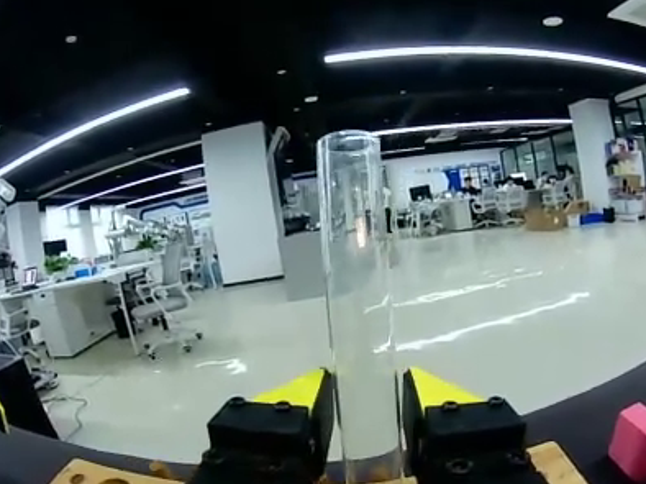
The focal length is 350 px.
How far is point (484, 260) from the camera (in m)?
4.136
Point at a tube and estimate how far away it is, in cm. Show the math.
Position in the image: (350, 155)
Edges: (330, 336), (391, 331)
Apparent span = √((391 − 330)² + (336 − 331)²) = 61 px
Physical span ≈ 1.8 cm
Distance from the camera = focal length × physical span / apparent span = 350 × 1.8 / 61 = 10.3 cm
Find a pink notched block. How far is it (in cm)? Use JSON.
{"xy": [636, 429], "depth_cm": 14.3}
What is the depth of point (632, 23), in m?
2.514
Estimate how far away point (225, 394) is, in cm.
180.5
